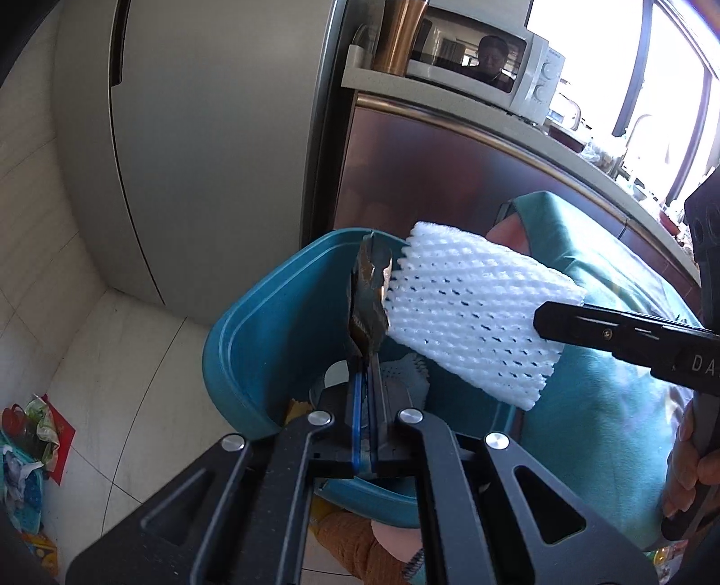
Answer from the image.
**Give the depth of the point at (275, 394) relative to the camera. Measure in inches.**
The camera is 10 inches from the point at (275, 394).

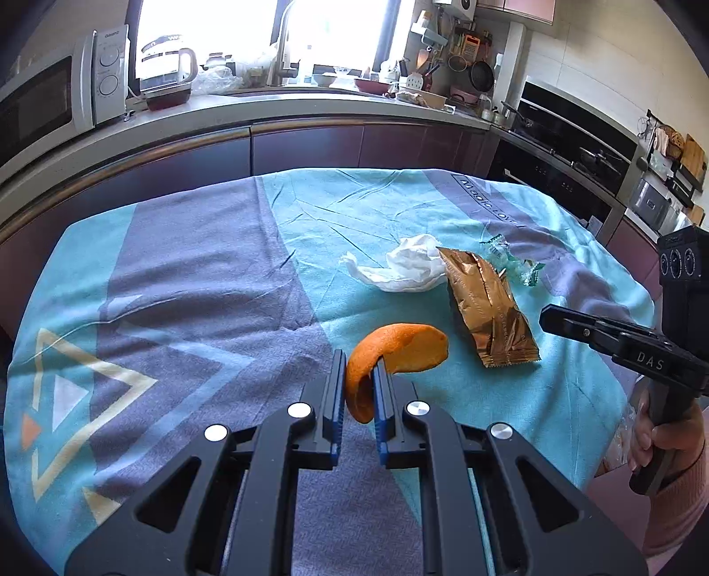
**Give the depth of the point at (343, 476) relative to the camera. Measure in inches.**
The camera is 5 inches from the point at (343, 476).

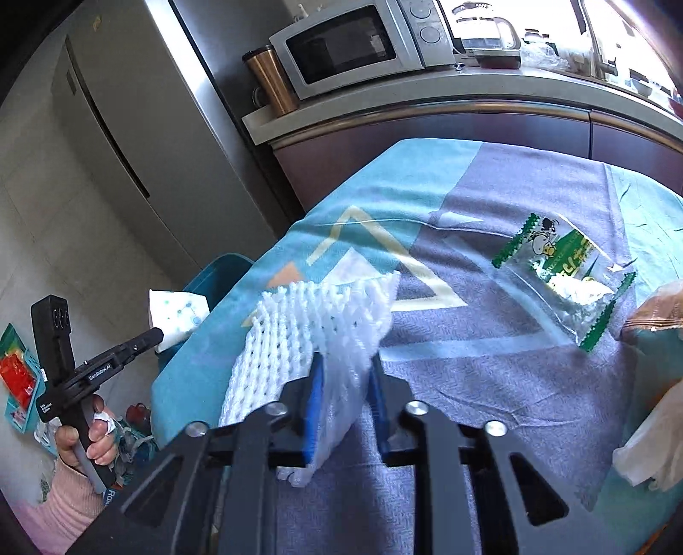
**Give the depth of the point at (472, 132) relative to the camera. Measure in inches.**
The camera is 15 inches from the point at (472, 132).

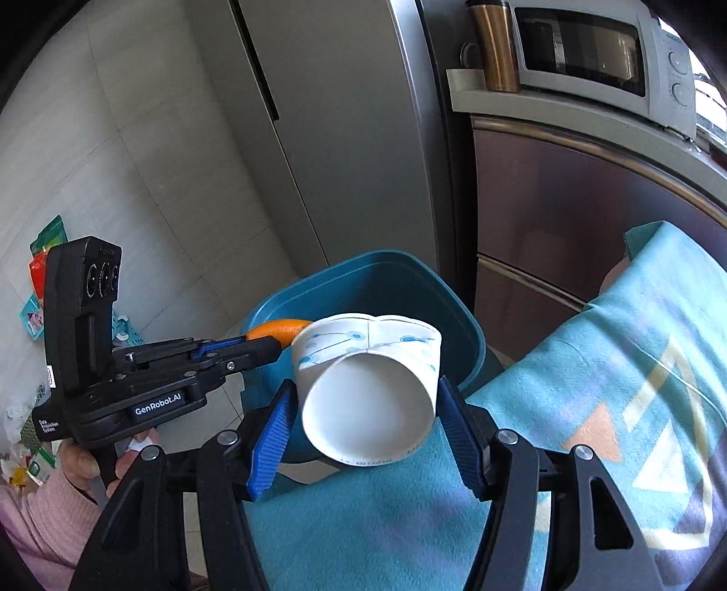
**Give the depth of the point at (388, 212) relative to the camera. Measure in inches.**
The camera is 24 inches from the point at (388, 212).

